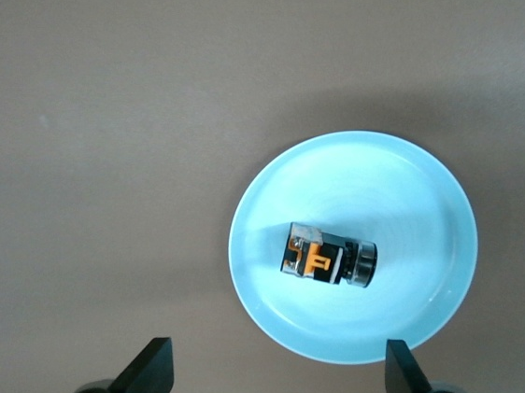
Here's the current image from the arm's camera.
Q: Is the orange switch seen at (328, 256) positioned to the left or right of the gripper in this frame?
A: right
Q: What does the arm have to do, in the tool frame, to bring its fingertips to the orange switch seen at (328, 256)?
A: right: 0.029 m, up: 0.031 m, forward: 0.092 m
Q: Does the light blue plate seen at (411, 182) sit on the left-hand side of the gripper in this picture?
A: no
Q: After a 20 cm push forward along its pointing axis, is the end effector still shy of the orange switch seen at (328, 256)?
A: no
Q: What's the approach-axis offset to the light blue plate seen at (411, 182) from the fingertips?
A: roughly 0.110 m
